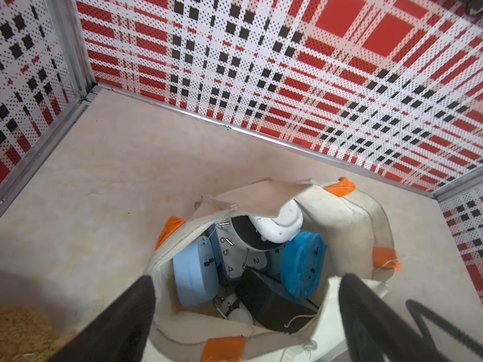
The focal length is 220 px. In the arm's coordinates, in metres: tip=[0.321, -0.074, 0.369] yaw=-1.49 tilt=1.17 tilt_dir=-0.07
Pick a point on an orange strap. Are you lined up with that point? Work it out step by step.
Orange strap: at (173, 223)
Going straight down, the gripper lands at: (185, 328)
Offset right in the image ≈ -0.036 m
Offset up in the image ≈ 0.088 m
Image right, in the arm's axes = (cos(yaw), sin(yaw)) = (cos(-1.49), sin(-1.49)) = (0.081, -0.997)
Image up, in the arm's axes = (-sin(yaw), cos(yaw)) = (0.997, 0.081)
Move = offset right · image right + offset up · image up = -0.036 · (0.081, -0.997) + 0.088 · (0.997, 0.081) = (0.085, 0.043) m
Goal = tip + move = (0.321, -0.074) + (0.085, 0.043) = (0.406, -0.031) m
Distance to move = √(0.085² + 0.043²) = 0.095 m
Lined up (within 0.02 m)? 0.095 ≥ 0.02, so no
